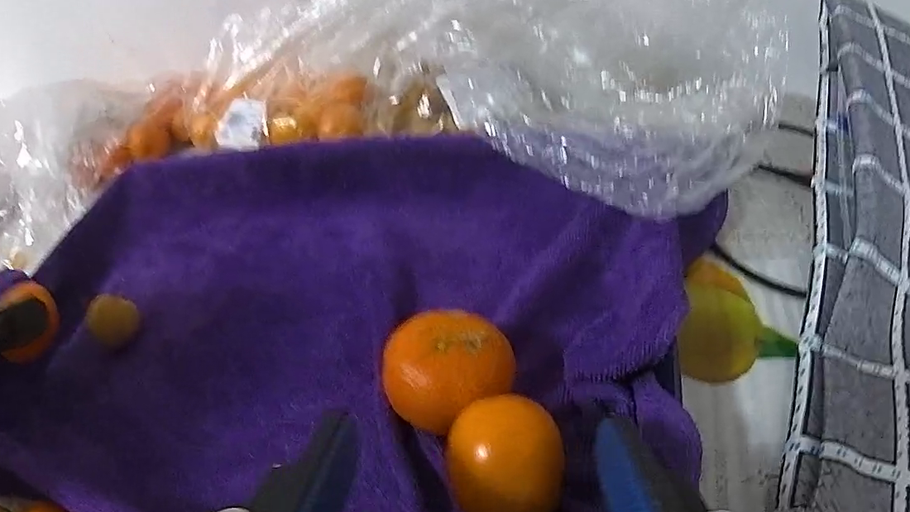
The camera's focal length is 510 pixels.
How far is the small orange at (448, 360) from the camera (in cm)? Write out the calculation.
Real size ≈ 4.1 cm
Opposite edges: (388, 401), (497, 328)
Size in the image = √((497 − 388)² + (401 − 328)²) = 131 px
Depth = focal length × real size / size in the image = 510 × 4.1 / 131 = 16.0 cm
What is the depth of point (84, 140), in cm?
31.7
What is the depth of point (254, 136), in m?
0.320
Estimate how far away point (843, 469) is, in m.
0.113
